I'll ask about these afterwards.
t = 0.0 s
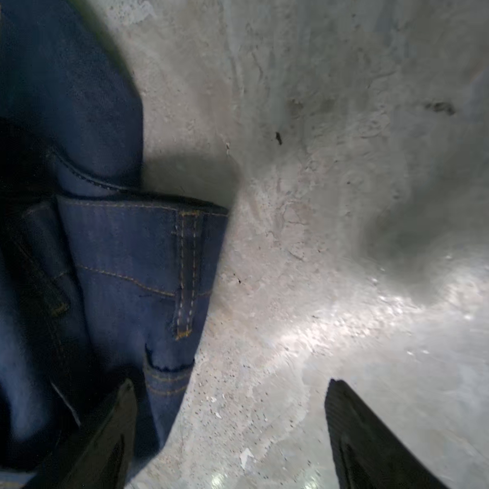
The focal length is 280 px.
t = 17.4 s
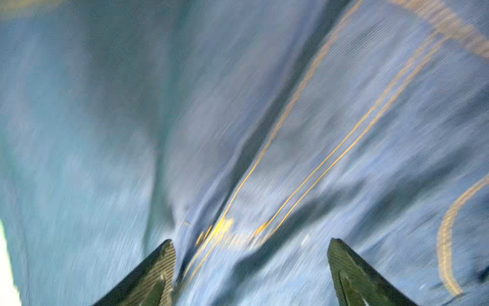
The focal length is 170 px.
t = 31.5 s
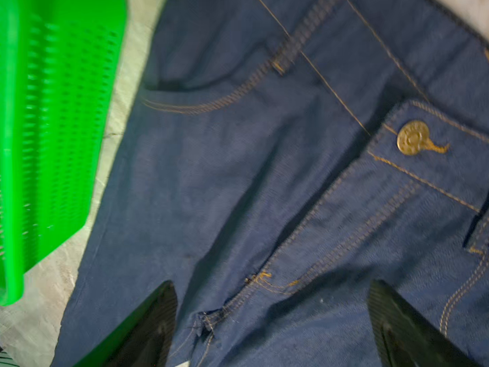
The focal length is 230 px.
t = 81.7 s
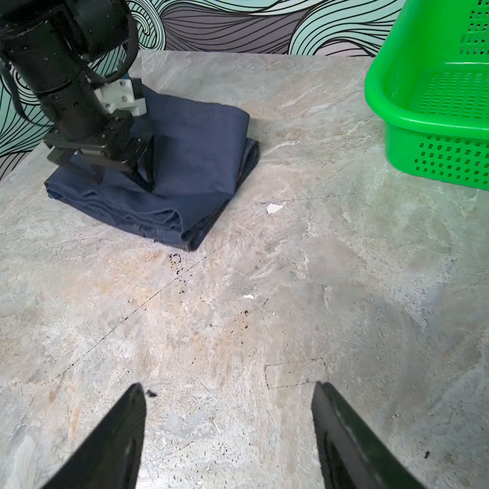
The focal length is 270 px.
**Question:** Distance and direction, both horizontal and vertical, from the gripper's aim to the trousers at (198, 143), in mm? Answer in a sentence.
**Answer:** To face the trousers at (198, 143) head-on, the hand should translate 33 millimeters to the left and 29 millimeters up.

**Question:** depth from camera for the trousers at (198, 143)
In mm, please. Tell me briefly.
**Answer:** The trousers at (198, 143) sit 375 millimeters from the camera.

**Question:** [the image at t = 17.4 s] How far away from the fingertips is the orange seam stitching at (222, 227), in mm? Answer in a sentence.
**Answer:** The straight-line distance between the gripper tips and the orange seam stitching at (222, 227) is 55 millimeters.

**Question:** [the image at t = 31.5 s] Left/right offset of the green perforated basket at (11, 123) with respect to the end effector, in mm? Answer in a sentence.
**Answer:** The left-right offset of the green perforated basket at (11, 123) with respect to the end effector is 165 millimeters to the left.

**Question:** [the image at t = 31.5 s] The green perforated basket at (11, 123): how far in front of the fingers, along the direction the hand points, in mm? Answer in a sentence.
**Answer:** Only counting the approach direction, the green perforated basket at (11, 123) is forward of the fingertip plane by 80 millimeters.

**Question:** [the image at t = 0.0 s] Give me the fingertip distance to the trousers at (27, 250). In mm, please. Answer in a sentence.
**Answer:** The straight-line distance between the gripper tips and the trousers at (27, 250) is 140 millimeters.

